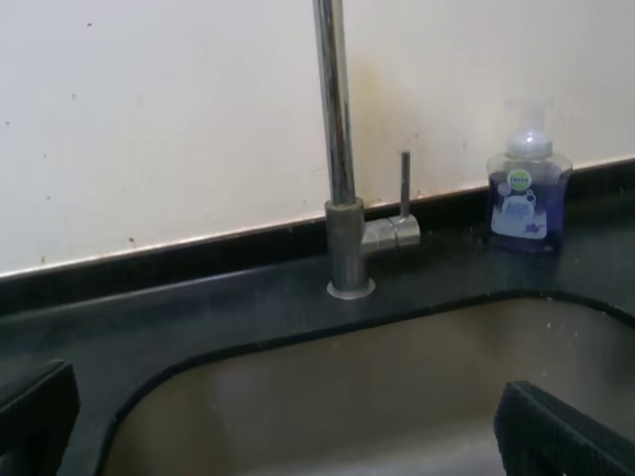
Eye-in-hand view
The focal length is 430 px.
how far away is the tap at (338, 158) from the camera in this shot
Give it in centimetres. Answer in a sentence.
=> From the viewpoint of this photo, the tap at (338, 158) is 40 cm away.
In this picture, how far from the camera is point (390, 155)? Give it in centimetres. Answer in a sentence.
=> Point (390, 155) sits 52 cm from the camera.
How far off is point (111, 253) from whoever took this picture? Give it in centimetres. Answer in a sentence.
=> Seen from the camera, point (111, 253) lies at a depth of 47 cm.
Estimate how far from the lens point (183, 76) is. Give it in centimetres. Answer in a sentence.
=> In this image, the depth of point (183, 76) is roughly 43 cm.
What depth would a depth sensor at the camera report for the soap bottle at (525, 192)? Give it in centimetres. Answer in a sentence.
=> The soap bottle at (525, 192) is at a depth of 48 cm.
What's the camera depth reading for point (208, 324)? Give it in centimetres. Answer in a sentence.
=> The distance from the camera to point (208, 324) is 42 cm.
